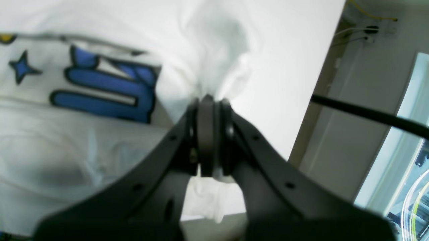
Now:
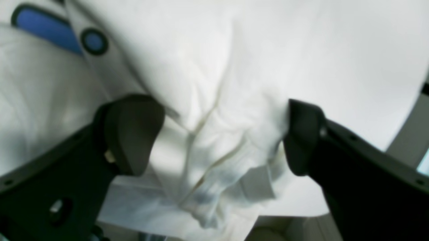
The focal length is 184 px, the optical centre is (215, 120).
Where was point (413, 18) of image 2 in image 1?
[285, 69]
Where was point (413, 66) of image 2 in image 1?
[298, 96]
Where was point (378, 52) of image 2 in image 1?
[267, 93]
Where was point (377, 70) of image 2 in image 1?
[271, 103]
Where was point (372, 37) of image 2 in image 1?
[259, 85]
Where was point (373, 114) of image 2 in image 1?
[280, 131]
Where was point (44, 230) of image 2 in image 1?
on the gripper
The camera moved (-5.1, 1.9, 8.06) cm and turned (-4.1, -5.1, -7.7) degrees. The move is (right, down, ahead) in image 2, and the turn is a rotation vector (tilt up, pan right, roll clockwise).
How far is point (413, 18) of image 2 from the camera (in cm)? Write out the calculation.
In image 1: (285, 69)
Lens distortion: too large to triangulate
Depth by eye ≈ 16.7 cm
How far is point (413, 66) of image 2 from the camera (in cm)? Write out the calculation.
In image 1: (298, 96)
Lens distortion: too large to triangulate
Depth by eye ≈ 19.2 cm
